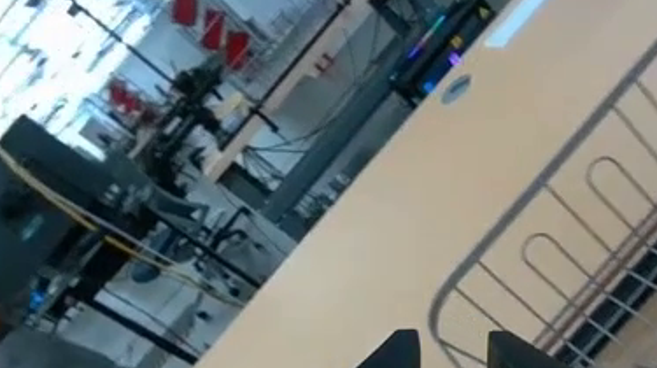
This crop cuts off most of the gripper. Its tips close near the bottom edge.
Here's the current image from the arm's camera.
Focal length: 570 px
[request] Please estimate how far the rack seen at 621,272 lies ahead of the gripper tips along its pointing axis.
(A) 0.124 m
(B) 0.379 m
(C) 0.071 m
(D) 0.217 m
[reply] B
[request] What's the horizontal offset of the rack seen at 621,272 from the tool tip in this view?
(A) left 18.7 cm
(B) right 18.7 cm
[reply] B
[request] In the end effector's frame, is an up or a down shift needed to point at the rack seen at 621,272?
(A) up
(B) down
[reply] B
